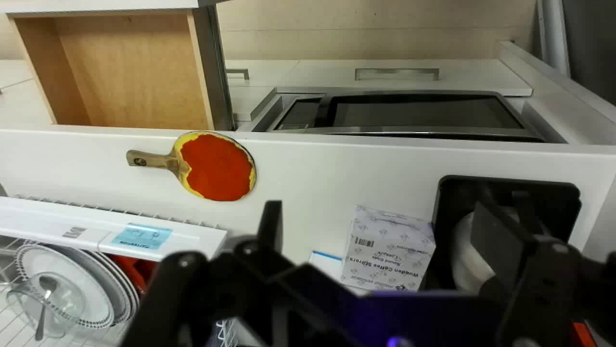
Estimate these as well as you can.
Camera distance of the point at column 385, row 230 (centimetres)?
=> The point at column 385, row 230 sits about 62.0 centimetres away.
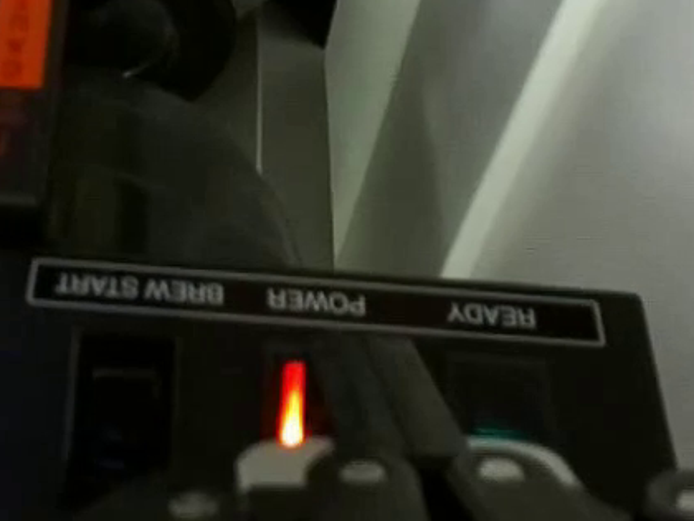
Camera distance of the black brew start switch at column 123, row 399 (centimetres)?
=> The black brew start switch at column 123, row 399 sits about 17.5 centimetres away.
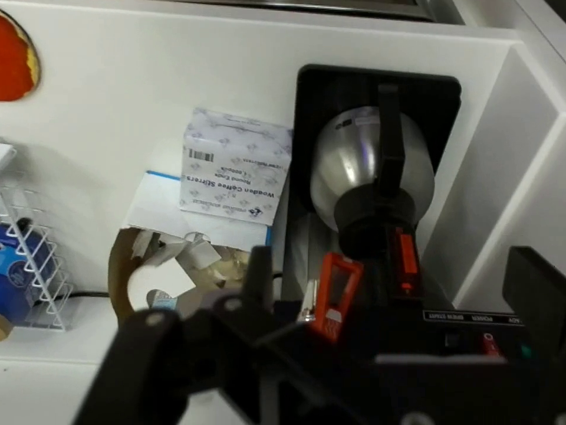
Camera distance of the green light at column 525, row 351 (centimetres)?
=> The green light at column 525, row 351 sits about 30.3 centimetres away.
